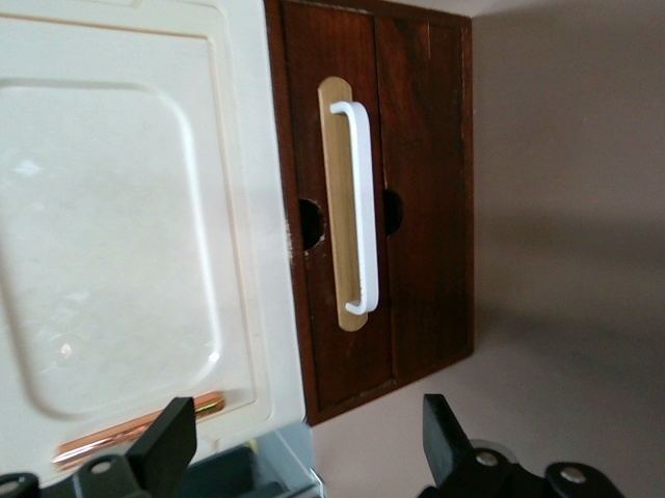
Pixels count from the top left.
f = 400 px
Taking the surface at (x=31, y=260) as the reference, how far behind it is the surface at (x=627, y=117) in depth (cm)?
Answer:
4.9
Can you tell me whether the surface at (x=10, y=240) or the surface at (x=535, y=288) is closer to the camera?
Answer:
surface at (x=10, y=240)
Depth to the surface at (x=420, y=397), please. Answer in cm.
Answer:
54.7
Does the surface at (x=320, y=99) or the surface at (x=439, y=56) sit farther from the camera?
Answer:
surface at (x=439, y=56)
